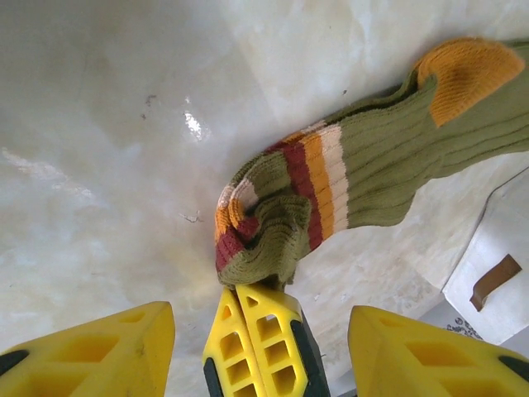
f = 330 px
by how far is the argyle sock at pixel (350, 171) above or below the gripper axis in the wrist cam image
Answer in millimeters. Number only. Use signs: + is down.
-15
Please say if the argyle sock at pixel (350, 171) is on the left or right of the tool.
right
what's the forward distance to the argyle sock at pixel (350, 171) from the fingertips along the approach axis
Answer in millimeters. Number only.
81
